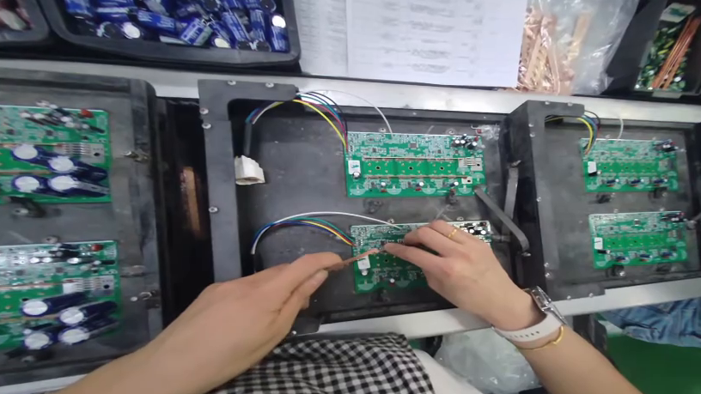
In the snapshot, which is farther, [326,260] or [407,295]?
[407,295]

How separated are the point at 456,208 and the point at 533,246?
10.2 cm

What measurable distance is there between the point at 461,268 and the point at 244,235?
21.5cm

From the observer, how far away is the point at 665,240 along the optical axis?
28.8cm

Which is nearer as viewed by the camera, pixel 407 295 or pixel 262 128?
pixel 407 295

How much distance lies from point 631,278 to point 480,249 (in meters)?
0.266

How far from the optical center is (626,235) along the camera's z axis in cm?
29.0

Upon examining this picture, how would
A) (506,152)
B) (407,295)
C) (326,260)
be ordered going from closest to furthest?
1. (326,260)
2. (407,295)
3. (506,152)

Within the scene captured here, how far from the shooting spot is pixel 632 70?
320mm

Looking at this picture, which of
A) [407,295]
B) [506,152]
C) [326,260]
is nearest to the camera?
[326,260]

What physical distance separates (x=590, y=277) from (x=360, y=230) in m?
0.307

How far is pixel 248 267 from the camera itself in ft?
0.907

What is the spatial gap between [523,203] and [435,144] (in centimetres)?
13.5

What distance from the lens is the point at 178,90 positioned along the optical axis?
33.4cm

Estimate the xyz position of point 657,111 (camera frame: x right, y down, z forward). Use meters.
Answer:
(0.429, -0.164, 0.332)

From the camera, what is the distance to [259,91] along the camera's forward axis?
0.917ft

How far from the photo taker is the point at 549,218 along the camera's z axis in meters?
0.249

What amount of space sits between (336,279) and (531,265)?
0.215 meters

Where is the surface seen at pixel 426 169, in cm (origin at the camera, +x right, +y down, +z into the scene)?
(8.8, -4.2, 30.9)

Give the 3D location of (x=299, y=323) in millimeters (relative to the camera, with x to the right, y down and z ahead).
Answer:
(-44, 145, 226)

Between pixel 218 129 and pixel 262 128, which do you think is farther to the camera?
pixel 262 128

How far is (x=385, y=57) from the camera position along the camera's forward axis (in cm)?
36.1

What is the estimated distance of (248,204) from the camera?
0.300 m
